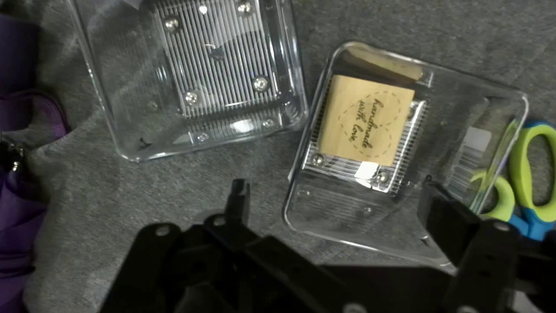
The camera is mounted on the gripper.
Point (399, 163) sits 0.247 metres from the camera.
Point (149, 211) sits 0.261 metres from the camera.
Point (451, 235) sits 0.133 metres from the camera.
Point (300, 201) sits 0.260 metres from the camera.
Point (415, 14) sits 0.223 metres from the camera.
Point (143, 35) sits 0.224 metres from the camera.
